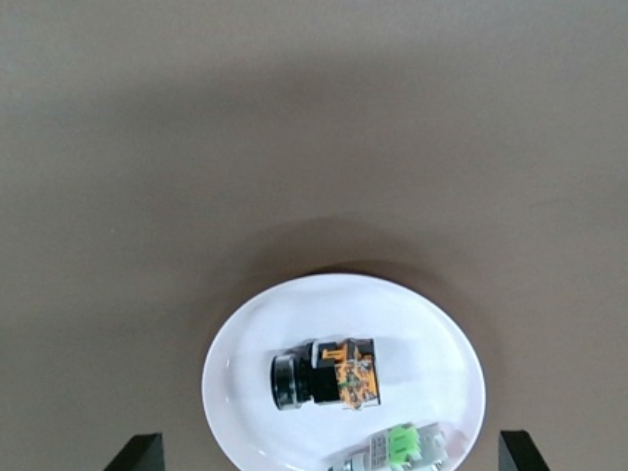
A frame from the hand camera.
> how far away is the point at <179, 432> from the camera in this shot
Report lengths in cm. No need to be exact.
42 cm from the camera.
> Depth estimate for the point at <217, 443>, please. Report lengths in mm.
About 417 mm from the camera.
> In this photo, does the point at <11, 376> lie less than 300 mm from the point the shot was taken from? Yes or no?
no
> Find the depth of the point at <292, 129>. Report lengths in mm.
Around 331 mm.
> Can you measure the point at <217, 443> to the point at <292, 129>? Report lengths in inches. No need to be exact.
Looks like 9 in.
